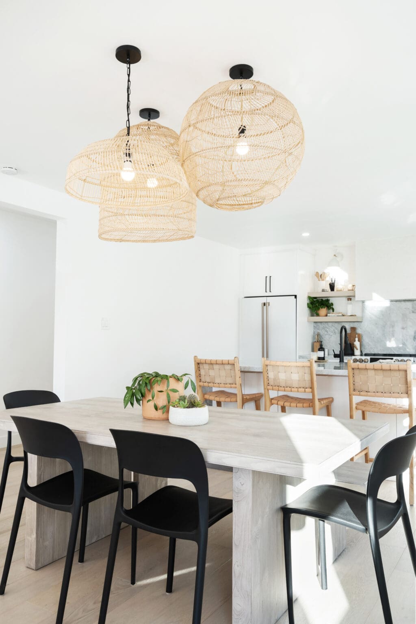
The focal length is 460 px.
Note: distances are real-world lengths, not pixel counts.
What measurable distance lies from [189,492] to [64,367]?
7.29 feet

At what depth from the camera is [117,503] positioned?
173 centimetres

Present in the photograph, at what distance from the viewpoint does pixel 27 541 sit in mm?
2256

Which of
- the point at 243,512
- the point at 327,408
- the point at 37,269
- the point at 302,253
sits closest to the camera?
the point at 243,512

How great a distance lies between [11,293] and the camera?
4.85 metres

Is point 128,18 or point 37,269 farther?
point 37,269

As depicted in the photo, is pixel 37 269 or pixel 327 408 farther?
pixel 37 269

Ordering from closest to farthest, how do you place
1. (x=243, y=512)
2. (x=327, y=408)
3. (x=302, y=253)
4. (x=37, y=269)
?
(x=243, y=512) → (x=327, y=408) → (x=37, y=269) → (x=302, y=253)

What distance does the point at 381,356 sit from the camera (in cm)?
584

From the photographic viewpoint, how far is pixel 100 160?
1859 mm

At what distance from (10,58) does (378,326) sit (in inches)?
199

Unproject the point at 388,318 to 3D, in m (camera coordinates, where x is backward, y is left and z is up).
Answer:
(-5.84, -2.29, -0.08)

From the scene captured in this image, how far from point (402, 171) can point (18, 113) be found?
2711mm

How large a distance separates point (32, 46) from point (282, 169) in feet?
4.10

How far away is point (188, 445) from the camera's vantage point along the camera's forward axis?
4.99ft

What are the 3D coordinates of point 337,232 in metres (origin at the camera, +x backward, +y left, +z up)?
(-5.48, -1.54, 0.94)

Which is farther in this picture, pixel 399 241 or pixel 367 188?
pixel 399 241

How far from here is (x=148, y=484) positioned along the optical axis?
2.66 metres

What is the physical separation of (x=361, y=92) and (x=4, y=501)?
3.31 meters

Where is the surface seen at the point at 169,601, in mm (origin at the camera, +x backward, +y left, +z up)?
(-1951, 163, -1225)

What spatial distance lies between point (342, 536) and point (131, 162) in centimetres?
215

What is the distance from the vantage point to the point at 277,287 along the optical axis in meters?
6.15

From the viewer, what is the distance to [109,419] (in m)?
2.24
